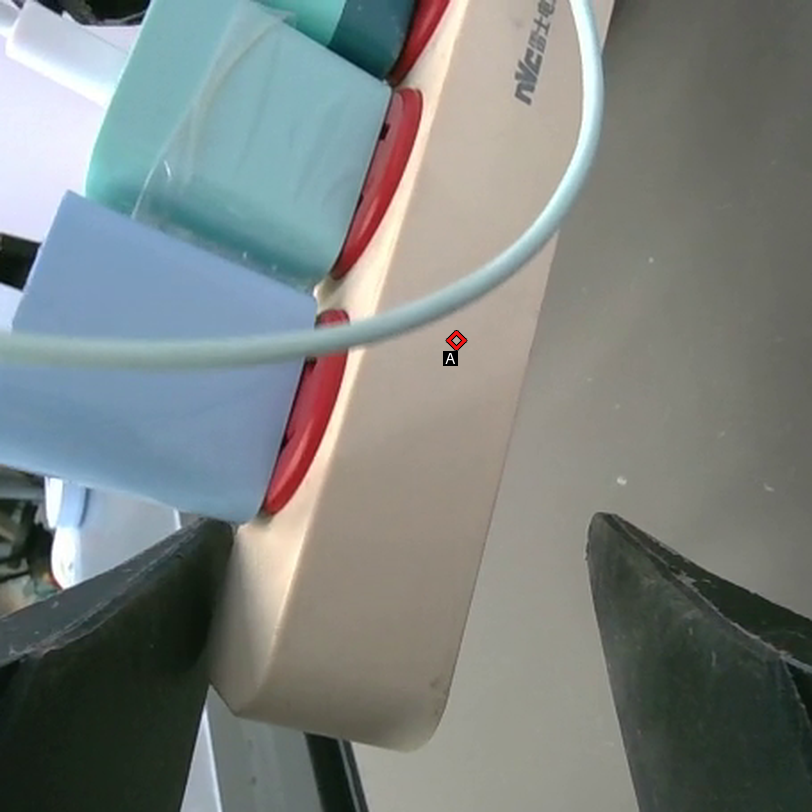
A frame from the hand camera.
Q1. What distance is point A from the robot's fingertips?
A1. Roughly 53 millimetres.

